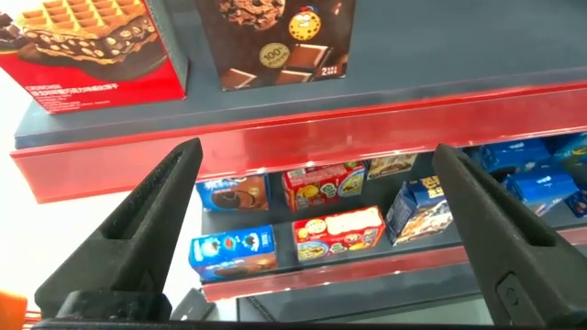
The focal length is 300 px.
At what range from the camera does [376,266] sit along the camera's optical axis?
53.7cm

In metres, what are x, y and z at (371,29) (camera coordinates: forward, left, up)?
(0.235, -0.061, 0.110)

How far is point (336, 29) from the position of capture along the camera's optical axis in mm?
170

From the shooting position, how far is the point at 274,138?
0.192 metres

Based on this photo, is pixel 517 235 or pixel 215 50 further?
pixel 215 50

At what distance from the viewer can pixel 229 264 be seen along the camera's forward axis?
0.461 metres

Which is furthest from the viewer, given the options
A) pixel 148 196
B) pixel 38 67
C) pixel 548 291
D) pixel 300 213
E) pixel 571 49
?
pixel 300 213

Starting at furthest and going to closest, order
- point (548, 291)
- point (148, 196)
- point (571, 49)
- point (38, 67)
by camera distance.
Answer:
point (571, 49), point (38, 67), point (148, 196), point (548, 291)

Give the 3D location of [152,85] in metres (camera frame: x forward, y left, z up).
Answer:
(0.182, 0.086, 0.052)

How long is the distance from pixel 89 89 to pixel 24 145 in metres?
0.053

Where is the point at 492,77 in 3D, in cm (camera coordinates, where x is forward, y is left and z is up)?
(19.6, -13.2, 6.1)

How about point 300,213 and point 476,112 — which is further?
point 300,213

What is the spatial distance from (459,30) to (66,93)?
0.912 ft

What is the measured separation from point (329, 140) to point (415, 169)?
49.0cm

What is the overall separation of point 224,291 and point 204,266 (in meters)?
0.096

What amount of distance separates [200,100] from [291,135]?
6.2 centimetres

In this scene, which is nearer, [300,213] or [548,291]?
[548,291]

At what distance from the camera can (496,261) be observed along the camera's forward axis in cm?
8.6

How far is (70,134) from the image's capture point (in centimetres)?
18.1

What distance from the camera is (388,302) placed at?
842 mm

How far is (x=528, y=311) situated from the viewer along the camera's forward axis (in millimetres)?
74

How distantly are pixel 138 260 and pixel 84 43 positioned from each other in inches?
5.38

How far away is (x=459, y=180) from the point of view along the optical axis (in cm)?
10.6
